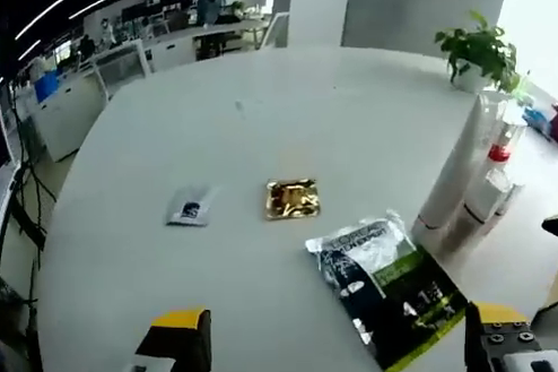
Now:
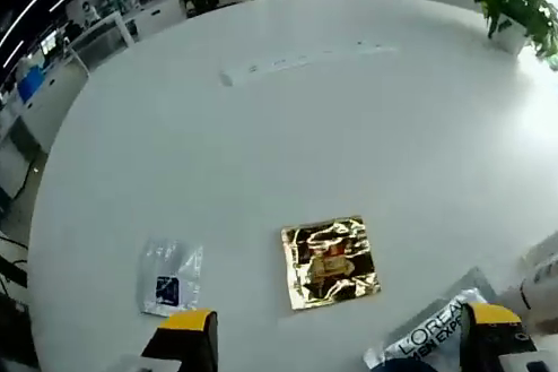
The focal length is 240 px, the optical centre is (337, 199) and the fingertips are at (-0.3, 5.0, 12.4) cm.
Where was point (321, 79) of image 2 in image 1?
[304, 110]
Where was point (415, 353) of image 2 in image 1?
[341, 248]
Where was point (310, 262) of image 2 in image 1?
[280, 196]
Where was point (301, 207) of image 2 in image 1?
[280, 173]
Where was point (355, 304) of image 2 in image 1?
[304, 218]
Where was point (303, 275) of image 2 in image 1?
[275, 202]
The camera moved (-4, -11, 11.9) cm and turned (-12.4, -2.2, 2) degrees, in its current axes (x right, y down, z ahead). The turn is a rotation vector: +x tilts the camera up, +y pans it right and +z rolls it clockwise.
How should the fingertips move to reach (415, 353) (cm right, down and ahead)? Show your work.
Same point in image 1: (341, 248)
Lens distortion: too large to triangulate
Estimated depth ≈ 13.5 cm
Right of the camera ≈ 5.4 cm
Down from the camera ≈ 10.7 cm
Offset = (right, down, depth) − fingertips = (5.4, 10.7, 13.5) − (-0.3, 5.0, 12.4) = (5.7, 5.7, 1.1) cm
Between the fingers? no
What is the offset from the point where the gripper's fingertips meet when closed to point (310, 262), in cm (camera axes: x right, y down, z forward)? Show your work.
Same point in image 1: (280, 196)
Lens distortion: small
Corrected for the turn = (280, 196) rotated by (12.4, 2.2, -2) degrees = (287, 145)
Parallax in y = 145 − 262 = -117 px
Pixels from centre = 145 − 199 = -54 px
Depth = (focal length × move down − pixels from centre × move ahead) ÷ parallax = (240 × (-11) − (-54) × 11.9) ÷ (-117) = (-2640 − (-642.6)) ÷ (-117) = -1997.4 ÷ (-117) = 17.1 cm
Right of the camera ≈ -2.0 cm
Down from the camera ≈ 4.7 cm
Offset = (right, down, depth) − fingertips = (-2.0, 4.7, 17.1) − (-0.3, 5.0, 12.4) = (-1.7, -0.3, 4.7) cm
Between the fingers? no
